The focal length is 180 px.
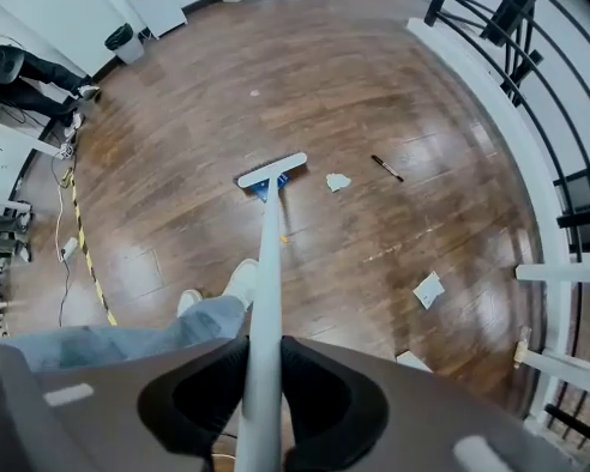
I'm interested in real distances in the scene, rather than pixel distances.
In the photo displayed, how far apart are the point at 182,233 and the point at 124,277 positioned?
1.254ft

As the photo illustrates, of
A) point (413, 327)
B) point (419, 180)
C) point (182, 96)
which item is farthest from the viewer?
point (182, 96)

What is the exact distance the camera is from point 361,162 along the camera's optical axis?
2.020 feet

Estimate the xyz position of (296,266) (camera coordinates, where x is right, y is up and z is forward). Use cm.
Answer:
(0.7, -9.8, 57.5)

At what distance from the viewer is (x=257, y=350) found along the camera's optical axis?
9.5cm

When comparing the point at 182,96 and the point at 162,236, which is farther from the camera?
the point at 182,96

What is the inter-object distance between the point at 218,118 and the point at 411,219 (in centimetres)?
84.1

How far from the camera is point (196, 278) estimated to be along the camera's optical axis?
0.574 meters

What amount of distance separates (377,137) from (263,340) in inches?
30.04

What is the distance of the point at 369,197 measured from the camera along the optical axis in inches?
23.62

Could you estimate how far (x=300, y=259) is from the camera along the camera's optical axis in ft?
1.896

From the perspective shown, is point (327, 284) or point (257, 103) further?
point (257, 103)

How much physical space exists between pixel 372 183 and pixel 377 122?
271mm

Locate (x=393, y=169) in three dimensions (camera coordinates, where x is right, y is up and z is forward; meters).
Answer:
(0.359, 0.240, 0.612)

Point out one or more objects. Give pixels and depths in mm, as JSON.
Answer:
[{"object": "crumpled white paper", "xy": [336, 181], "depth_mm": 606}]

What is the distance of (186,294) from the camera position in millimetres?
548

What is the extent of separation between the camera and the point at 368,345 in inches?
21.27

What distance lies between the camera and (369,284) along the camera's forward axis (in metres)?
0.566
